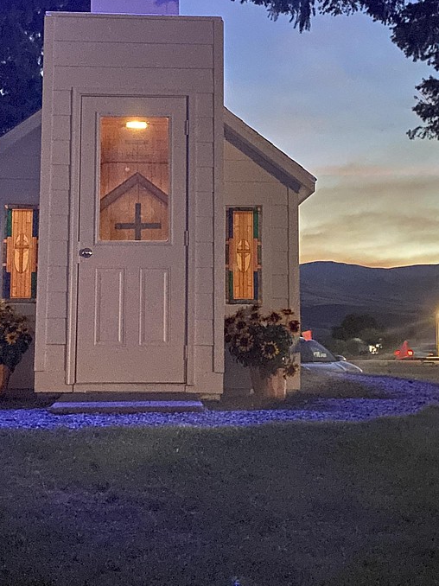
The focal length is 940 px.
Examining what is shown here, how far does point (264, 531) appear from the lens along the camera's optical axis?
15.0 feet

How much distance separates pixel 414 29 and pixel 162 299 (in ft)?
27.7

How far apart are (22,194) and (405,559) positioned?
669 centimetres

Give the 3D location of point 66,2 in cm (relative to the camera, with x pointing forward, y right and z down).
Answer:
(1826, -307, -581)

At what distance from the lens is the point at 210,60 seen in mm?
8503

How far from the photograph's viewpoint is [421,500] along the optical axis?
5182 mm

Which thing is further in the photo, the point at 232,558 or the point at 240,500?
the point at 240,500

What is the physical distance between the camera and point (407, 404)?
863cm

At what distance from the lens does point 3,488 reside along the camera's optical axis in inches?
197

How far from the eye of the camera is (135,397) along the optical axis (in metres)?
8.30

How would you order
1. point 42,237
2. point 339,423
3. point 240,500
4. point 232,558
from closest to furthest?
point 232,558 < point 240,500 < point 339,423 < point 42,237

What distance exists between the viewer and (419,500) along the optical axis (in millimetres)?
5177

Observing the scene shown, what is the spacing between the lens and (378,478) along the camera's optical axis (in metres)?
5.53

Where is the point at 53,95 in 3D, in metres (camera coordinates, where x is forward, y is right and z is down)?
(8.36, -1.51, -1.79)

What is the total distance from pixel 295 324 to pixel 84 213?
7.74 ft

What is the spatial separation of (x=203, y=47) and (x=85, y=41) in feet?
3.57

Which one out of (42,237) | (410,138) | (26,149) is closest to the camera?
(42,237)

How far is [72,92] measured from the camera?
8374 millimetres

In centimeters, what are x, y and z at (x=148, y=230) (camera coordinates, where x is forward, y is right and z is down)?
(883, -67, -60)

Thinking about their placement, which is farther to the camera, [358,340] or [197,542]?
[358,340]

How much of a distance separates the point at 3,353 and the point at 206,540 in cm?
512

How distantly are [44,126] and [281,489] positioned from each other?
4.48 meters

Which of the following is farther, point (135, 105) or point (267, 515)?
point (135, 105)
